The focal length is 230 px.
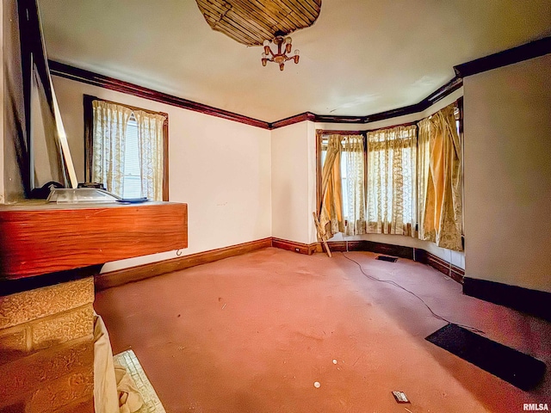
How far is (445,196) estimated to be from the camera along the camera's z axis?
297 centimetres

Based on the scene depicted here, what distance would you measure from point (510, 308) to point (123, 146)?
4.53 meters

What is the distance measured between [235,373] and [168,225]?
1.42 meters

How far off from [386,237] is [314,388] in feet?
11.2

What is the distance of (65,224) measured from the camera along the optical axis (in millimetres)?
369

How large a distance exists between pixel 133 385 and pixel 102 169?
2.32 m

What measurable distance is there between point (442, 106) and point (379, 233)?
2.17 m

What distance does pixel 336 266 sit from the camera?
3533mm

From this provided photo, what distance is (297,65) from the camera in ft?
8.29

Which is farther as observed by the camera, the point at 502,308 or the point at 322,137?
the point at 322,137

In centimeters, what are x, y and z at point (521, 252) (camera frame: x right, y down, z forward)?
(240, 45, 223)

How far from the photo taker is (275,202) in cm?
470

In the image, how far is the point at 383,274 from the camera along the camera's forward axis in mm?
3162

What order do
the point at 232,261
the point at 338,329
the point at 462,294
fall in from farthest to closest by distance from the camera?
the point at 232,261 → the point at 462,294 → the point at 338,329

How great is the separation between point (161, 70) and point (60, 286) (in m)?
2.86

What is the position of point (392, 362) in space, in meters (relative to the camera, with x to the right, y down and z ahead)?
(0.79, 1.05, 1.54)

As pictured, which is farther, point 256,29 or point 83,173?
point 83,173

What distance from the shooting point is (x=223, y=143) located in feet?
12.9

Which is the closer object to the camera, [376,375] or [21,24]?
[21,24]

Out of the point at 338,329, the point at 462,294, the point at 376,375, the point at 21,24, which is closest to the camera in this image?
the point at 21,24

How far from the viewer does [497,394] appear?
1.29 m

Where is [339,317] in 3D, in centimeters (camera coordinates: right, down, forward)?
(59, 101, 210)

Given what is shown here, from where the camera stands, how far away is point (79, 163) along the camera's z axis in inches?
101
